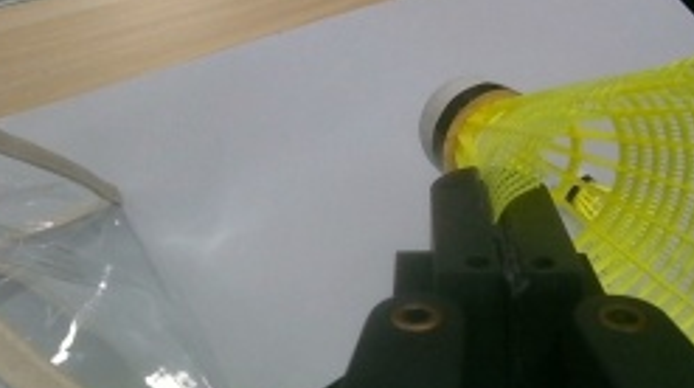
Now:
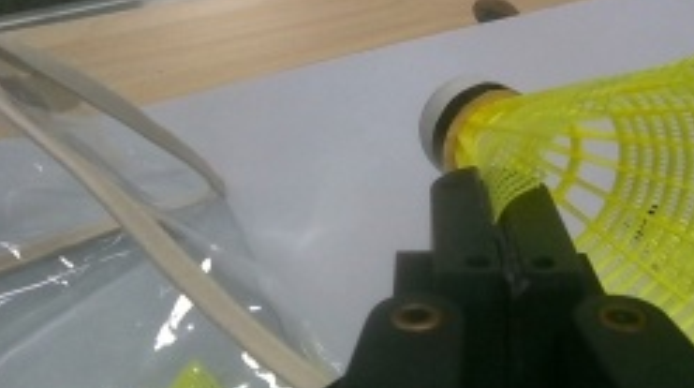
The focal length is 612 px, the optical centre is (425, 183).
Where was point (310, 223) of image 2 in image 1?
[218, 226]
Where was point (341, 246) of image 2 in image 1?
[253, 247]
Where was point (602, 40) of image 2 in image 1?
[528, 7]
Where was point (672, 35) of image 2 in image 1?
out of view
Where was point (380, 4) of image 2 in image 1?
out of view
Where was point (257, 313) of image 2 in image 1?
[162, 329]
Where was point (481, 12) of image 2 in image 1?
out of view
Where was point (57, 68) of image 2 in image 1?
out of view
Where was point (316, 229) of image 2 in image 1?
[224, 232]
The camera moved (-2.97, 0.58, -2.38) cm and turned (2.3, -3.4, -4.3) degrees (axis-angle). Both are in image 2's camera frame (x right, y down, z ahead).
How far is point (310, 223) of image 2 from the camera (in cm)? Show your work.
Match in image 1: (218, 226)
Lens distortion: small
Without the rotation = (218, 226) rotated by (-2.3, 3.4, 4.3) degrees = (254, 236)
Parallax in x = 254 - 310 = -56 px
Pixels from centre = 254 - 425 = -171 px
Depth = (focal length * move right - pixels from centre * move ahead) / parallax = (612 * (-2.97) - (-171) * (-2.38)) / (-56) = (-1817.64 - 406.98) / (-56) = -2224.62 / (-56) = 39.7 cm
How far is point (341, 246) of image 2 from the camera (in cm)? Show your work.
Match in image 1: (253, 247)
Lens distortion: small
Without the rotation = (253, 247) rotated by (-2.3, 3.4, 4.3) degrees = (286, 259)
Parallax in x = 286 - 341 = -55 px
Pixels from centre = 286 - 425 = -139 px
Depth = (focal length * move right - pixels from centre * move ahead) / parallax = (612 * (-2.97) - (-139) * (-2.38)) / (-55) = (-1817.64 - 330.82) / (-55) = -2148.46 / (-55) = 39.1 cm
